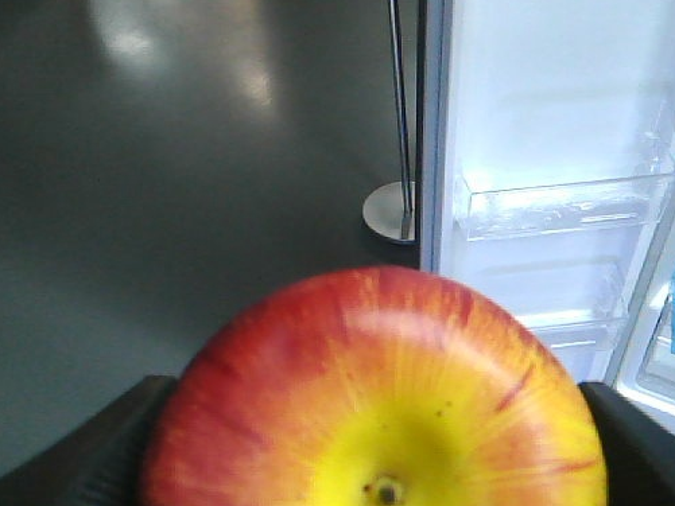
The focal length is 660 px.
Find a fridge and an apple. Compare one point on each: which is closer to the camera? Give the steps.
Fridge: pixel (615, 121), depth ~ 85.4 cm
Apple: pixel (372, 443), depth ~ 9.4 cm
Comparison: 9.4 < 85.4
Answer: apple
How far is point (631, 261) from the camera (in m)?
1.006
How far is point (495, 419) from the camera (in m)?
0.095
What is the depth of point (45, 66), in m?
2.757
